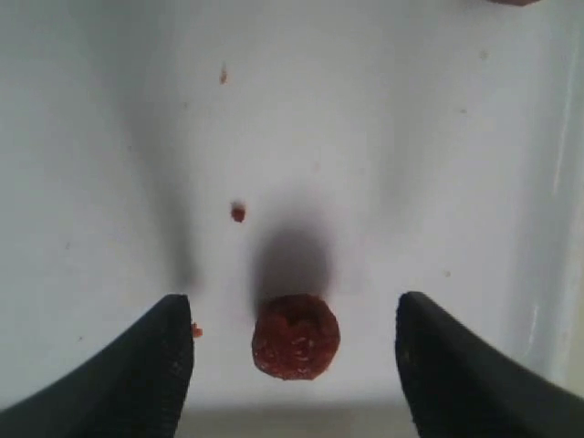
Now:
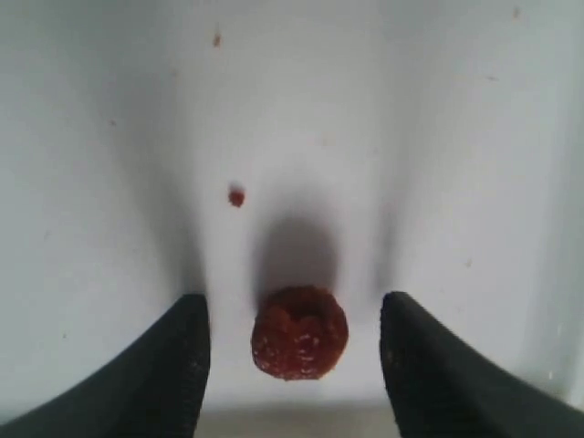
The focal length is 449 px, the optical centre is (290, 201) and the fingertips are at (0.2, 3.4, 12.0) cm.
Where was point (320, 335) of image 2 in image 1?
[315, 338]
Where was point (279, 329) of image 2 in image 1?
[278, 333]
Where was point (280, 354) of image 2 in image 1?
[279, 355]
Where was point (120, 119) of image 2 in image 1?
[136, 143]
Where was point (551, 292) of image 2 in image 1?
[522, 296]
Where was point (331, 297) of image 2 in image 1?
[324, 304]
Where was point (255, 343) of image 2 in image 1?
[255, 345]
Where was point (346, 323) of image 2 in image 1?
[337, 327]
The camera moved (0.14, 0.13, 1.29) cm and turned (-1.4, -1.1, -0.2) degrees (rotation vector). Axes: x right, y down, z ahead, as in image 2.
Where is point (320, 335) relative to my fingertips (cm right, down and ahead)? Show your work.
In image 1: (315, 338)
Lens distortion: small, but there's too little parallax to triangulate reliably
Depth by eye ≈ 11.1 cm
Right of the camera = (x − centre x) × depth ÷ focal length = (320 − 290) × 11.1 ÷ 449 = 0.7 cm
Down from the camera = (y − centre y) × depth ÷ focal length = (335 − 201) × 11.1 ÷ 449 = 3.3 cm
From the fingertips = (right, down, depth) − fingertips = (0.7, 3.3, 11.1) − (0.2, 3.4, 12.0) = (0.5, -0.1, -0.9) cm
Between the fingers? yes
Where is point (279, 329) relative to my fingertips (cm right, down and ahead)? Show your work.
In image 1: (278, 333)
Lens distortion: small
Without the rotation = (278, 333) rotated by (1.4, 1.1, 0.2) degrees = (286, 321)
Disparity in y = 321 − 329 = -8 px, too small to triangulate
Depth by eye ≈ 11.0 cm
Right of the camera = (x − centre x) × depth ÷ focal length = (279 − 290) × 11.0 ÷ 449 = -0.3 cm
Down from the camera = (y − centre y) × depth ÷ focal length = (329 − 201) × 11.0 ÷ 449 = 3.1 cm
From the fingertips = (right, down, depth) − fingertips = (-0.3, 3.1, 11.0) − (0.2, 3.4, 12.0) = (-0.5, -0.3, -1.0) cm
Between the fingers? yes
